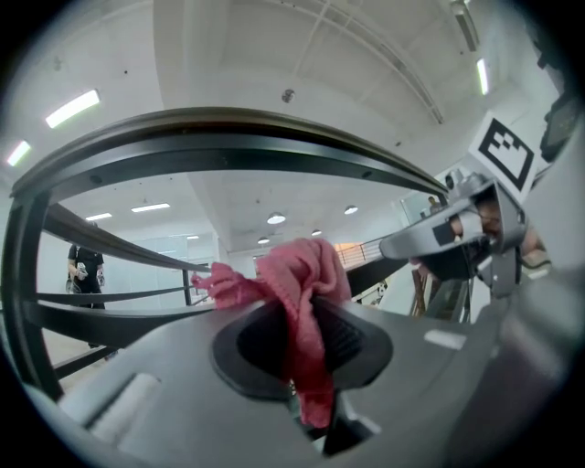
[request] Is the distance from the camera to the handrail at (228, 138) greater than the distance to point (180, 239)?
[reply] Nope.
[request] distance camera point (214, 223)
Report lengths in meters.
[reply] It's roughly 2.905 meters from the lens.
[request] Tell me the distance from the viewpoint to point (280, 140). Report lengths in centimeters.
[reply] 15.1 centimeters or so.
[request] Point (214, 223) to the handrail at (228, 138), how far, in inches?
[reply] That's roughly 129.3 inches.
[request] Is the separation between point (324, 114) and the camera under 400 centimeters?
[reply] Yep.
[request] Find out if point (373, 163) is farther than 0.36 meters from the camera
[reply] Nope.
